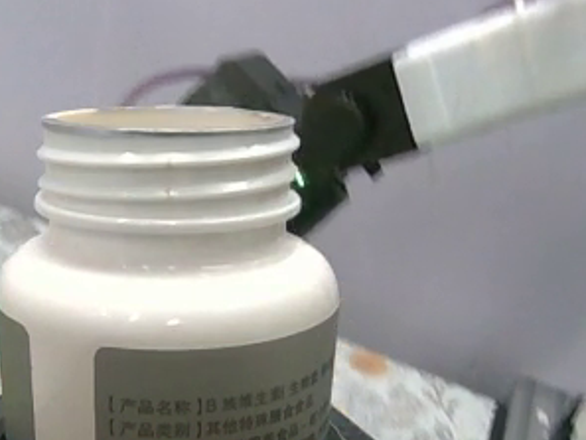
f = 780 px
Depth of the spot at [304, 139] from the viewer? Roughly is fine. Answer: 18 inches
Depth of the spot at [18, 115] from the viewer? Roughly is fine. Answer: 34 inches
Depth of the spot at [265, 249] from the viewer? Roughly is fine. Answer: 4 inches
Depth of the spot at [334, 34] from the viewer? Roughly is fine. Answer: 29 inches
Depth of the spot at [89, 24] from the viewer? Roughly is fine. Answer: 32 inches
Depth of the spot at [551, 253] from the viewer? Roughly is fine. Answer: 29 inches
